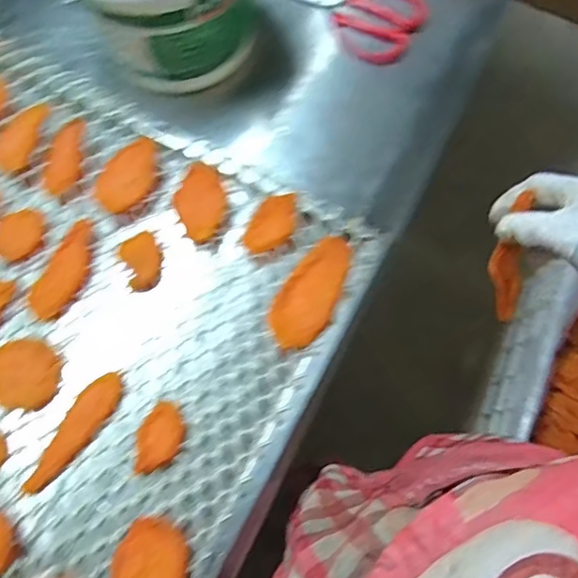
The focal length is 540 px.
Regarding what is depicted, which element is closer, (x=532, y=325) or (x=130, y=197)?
(x=130, y=197)

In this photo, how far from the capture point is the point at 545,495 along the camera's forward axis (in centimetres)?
21.7

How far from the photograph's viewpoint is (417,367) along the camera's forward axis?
1.252m

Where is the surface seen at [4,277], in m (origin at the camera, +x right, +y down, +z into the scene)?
(-0.277, -0.011, 0.524)

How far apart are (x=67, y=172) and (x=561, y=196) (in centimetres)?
45.4

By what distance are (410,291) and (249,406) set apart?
81.9 cm

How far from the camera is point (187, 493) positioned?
0.463m

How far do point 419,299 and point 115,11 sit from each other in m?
0.922

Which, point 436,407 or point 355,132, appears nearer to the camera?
point 355,132

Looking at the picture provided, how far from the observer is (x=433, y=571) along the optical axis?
217mm

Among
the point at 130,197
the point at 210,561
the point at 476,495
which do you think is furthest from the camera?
the point at 130,197

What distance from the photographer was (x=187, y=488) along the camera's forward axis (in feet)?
1.530

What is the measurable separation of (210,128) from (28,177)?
19.1 centimetres

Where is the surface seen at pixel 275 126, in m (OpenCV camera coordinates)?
(-0.015, -0.176, 0.582)

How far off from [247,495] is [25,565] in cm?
19.6

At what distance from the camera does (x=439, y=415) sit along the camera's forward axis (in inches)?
49.54

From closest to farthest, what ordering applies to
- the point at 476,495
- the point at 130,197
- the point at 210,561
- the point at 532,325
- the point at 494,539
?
the point at 494,539 → the point at 476,495 → the point at 210,561 → the point at 130,197 → the point at 532,325

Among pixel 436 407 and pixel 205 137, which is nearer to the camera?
pixel 205 137

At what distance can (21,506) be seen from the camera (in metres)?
0.468

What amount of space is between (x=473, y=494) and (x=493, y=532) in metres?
0.037

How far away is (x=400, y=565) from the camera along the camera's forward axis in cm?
23.5

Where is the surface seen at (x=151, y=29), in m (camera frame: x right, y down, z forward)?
(-0.127, -0.240, 0.498)

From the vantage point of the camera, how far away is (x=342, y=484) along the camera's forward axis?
48.7 centimetres
